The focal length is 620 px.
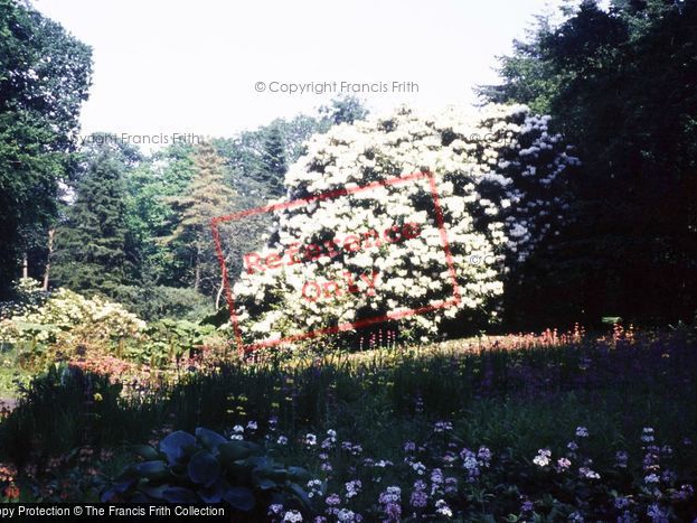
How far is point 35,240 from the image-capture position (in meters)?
37.6

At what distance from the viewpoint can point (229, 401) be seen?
19.8ft

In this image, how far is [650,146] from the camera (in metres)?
14.1

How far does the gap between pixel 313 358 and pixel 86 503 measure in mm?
5305

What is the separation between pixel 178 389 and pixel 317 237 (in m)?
9.14

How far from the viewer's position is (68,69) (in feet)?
99.4

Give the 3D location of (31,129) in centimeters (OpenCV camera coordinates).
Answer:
(-1225, -511, 2375)

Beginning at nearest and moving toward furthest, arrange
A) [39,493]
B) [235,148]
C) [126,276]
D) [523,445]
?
1. [39,493]
2. [523,445]
3. [126,276]
4. [235,148]

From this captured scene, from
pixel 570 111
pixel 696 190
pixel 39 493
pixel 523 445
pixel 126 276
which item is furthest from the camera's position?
pixel 126 276

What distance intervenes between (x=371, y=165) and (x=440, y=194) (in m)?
1.81

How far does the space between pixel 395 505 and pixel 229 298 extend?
1198cm

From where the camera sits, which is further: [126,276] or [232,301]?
[126,276]

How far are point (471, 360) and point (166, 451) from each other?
5.23 meters

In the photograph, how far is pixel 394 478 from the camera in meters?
4.49

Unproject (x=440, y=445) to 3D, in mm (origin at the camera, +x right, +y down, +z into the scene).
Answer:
(778, 1557, 5283)

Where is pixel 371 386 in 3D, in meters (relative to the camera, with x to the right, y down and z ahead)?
(0.27, 1.44, 7.14)

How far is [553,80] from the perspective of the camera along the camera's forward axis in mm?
31063

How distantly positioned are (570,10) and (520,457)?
29.4m

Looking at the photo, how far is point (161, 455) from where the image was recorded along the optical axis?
368cm

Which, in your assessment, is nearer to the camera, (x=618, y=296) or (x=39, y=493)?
(x=39, y=493)

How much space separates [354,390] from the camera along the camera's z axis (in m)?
6.92

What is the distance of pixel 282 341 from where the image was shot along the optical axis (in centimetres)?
1390

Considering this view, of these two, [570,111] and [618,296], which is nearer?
[618,296]
